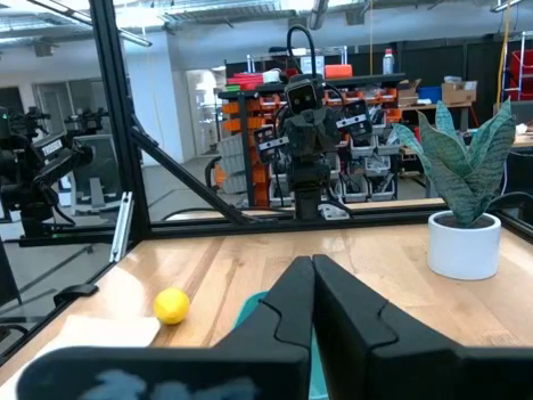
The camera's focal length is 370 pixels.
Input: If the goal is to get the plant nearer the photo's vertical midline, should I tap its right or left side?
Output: right
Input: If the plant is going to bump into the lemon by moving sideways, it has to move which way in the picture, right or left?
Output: left
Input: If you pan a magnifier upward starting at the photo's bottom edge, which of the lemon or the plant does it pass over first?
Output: the lemon
